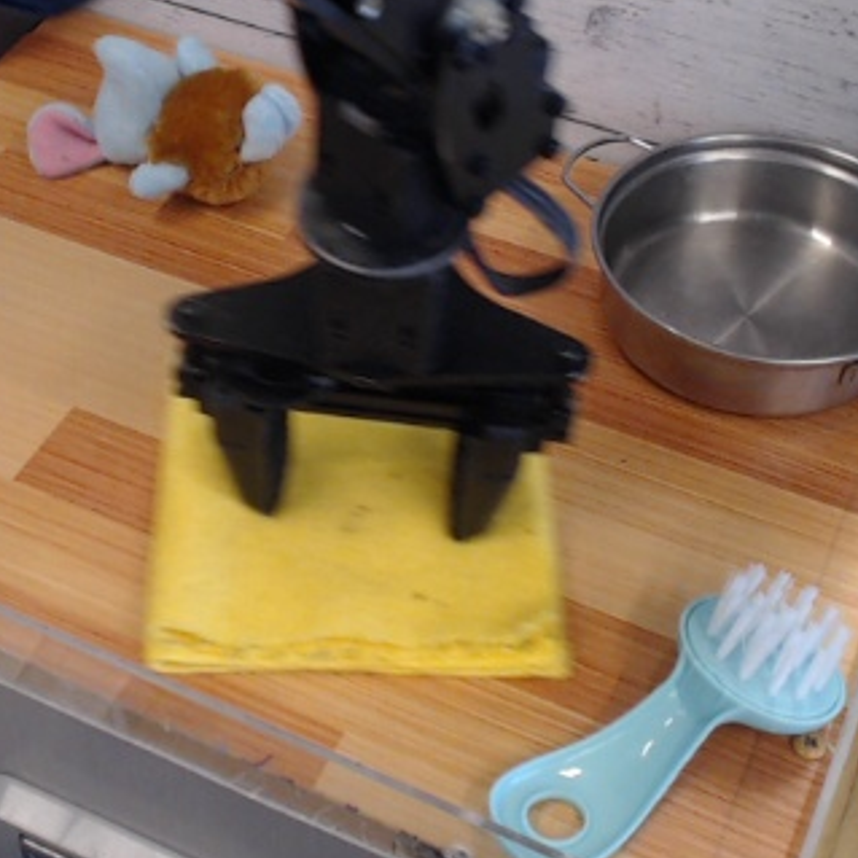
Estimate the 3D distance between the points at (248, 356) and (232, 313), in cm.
1.2
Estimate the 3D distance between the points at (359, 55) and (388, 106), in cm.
1.7
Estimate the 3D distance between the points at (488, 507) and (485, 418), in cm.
3.1
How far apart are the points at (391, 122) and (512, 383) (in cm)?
9.6
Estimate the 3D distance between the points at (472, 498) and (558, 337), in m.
0.051
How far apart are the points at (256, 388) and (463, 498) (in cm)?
6.3
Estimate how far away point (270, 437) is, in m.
0.411
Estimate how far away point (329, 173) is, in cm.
35.3
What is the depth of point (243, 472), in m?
0.425
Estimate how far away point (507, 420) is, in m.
0.401
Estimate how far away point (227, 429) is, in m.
0.411
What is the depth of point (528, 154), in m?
0.352
